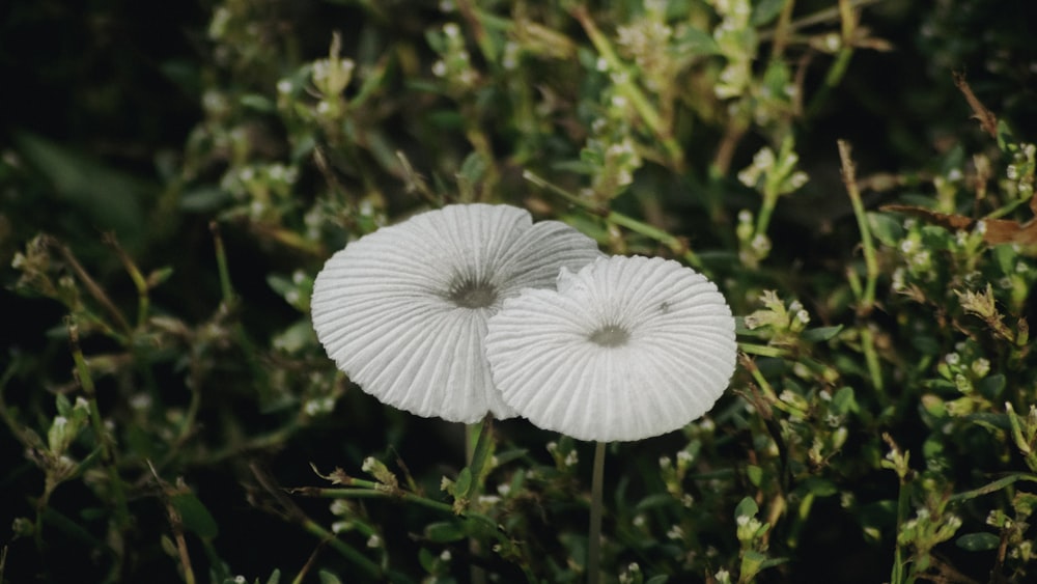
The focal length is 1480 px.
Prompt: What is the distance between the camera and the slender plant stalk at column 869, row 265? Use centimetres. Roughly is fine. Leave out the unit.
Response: 16

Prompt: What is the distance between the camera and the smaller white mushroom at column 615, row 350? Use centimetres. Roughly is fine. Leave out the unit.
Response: 13

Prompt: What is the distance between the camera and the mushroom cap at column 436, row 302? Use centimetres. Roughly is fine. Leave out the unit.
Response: 14

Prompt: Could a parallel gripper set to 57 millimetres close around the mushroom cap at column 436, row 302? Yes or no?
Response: Yes

